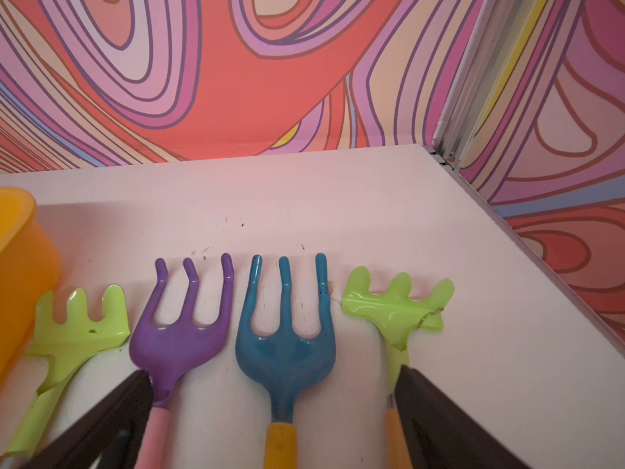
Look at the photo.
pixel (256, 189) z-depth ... 33.2 cm
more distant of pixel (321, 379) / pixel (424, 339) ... Pixel (424, 339)
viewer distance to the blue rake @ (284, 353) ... 18.3 cm
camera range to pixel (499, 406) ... 18.3 cm
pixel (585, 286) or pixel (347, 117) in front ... Pixel (585, 286)
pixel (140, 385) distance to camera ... 8.2 cm
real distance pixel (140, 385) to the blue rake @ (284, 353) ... 11.2 cm
